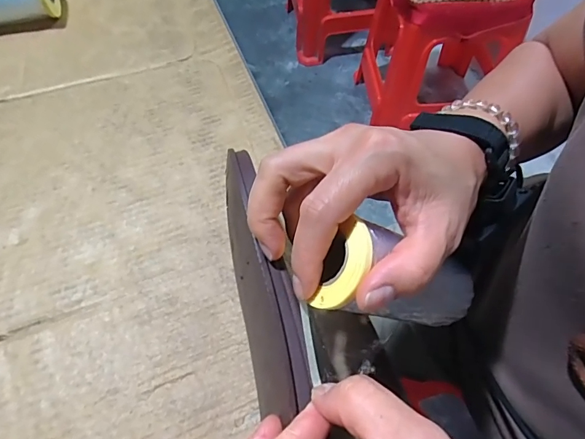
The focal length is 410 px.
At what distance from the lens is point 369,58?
1.231 m

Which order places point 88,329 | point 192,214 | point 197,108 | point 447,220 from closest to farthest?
1. point 447,220
2. point 88,329
3. point 192,214
4. point 197,108

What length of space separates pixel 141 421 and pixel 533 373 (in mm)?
269

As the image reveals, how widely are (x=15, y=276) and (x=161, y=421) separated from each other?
156 millimetres

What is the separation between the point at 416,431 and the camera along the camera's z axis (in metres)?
0.164

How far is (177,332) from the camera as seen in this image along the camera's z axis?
305 millimetres

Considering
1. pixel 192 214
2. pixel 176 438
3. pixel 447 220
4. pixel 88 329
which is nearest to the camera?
pixel 447 220

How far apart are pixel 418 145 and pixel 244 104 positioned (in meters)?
0.240

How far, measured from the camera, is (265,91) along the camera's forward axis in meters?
1.413

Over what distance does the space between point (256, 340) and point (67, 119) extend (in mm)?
286

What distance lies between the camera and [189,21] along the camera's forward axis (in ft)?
1.530

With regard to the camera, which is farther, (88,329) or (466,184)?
(88,329)

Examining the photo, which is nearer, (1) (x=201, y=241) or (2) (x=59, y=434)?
(2) (x=59, y=434)

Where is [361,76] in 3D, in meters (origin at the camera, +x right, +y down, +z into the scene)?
(0.240, -0.500, 1.375)

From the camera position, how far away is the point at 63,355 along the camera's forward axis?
0.298 m

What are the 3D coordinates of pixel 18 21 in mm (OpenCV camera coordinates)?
(-307, -224, 446)

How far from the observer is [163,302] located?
31.4cm

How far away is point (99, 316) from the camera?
0.310 meters

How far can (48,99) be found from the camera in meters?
0.405

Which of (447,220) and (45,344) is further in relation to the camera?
(45,344)

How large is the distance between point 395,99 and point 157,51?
0.850m

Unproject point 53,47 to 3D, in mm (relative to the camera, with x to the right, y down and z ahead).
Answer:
(-262, -190, 438)

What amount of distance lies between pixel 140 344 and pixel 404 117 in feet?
3.385
